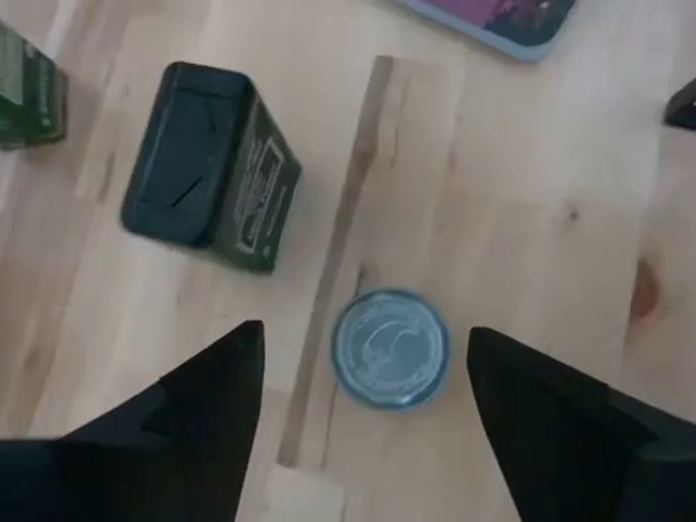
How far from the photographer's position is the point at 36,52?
8.61 inches

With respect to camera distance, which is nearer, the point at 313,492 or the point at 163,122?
the point at 163,122

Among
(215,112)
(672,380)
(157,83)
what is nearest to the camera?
(215,112)

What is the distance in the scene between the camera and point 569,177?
20.2 cm

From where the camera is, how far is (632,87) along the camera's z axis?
204 millimetres

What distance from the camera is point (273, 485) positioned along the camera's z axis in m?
0.202

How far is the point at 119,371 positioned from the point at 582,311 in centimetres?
20.8

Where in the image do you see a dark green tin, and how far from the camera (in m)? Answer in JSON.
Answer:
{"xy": [212, 166], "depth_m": 0.135}

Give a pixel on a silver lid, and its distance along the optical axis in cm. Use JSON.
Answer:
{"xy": [389, 348], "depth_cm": 19.7}

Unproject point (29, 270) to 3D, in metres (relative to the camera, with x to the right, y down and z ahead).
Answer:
(-0.161, 0.005, 0.229)

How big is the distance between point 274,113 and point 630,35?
0.159 metres

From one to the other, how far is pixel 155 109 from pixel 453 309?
13.8 centimetres

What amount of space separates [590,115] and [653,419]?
0.569 feet

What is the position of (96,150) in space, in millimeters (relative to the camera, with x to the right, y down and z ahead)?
(-128, -56, 232)

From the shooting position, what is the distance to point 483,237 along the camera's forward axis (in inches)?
8.03

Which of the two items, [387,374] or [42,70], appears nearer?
[387,374]

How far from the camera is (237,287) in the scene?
8.44 inches

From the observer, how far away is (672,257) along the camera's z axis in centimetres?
19.4

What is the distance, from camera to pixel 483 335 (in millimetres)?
101
